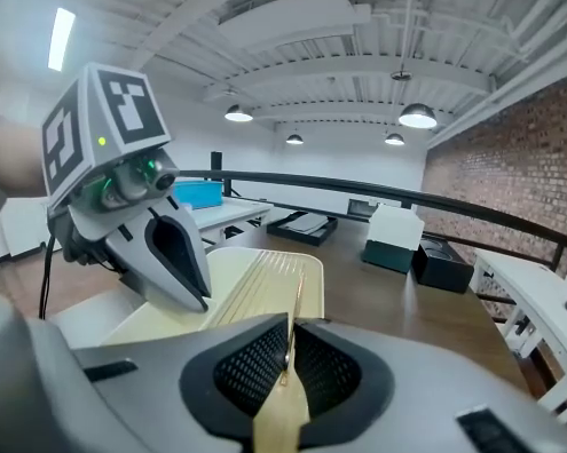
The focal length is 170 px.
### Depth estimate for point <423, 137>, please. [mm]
3822 mm.

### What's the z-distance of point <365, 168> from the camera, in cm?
474 cm.

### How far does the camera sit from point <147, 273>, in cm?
10 cm.

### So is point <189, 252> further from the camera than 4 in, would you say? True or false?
True.

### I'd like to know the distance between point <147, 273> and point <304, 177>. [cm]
117 cm.

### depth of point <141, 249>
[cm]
11 cm.

